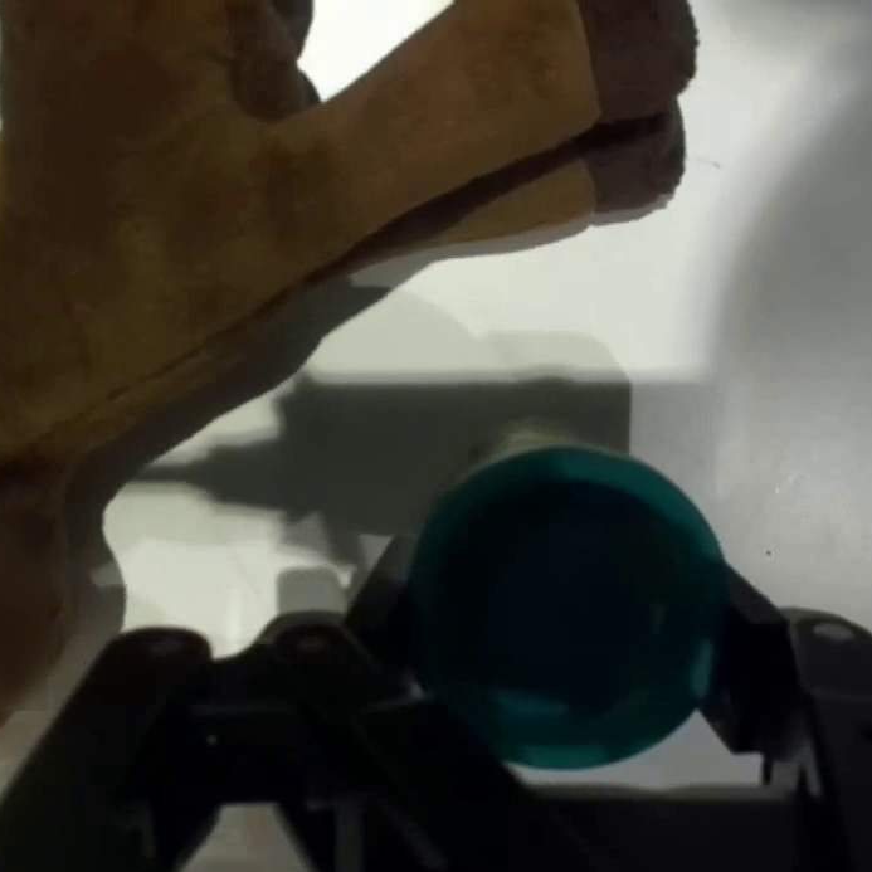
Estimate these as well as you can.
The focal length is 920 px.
The distance from the camera to the teal cup is 6 inches.
From the image, the width of the teal cup is estimated at 2 inches.
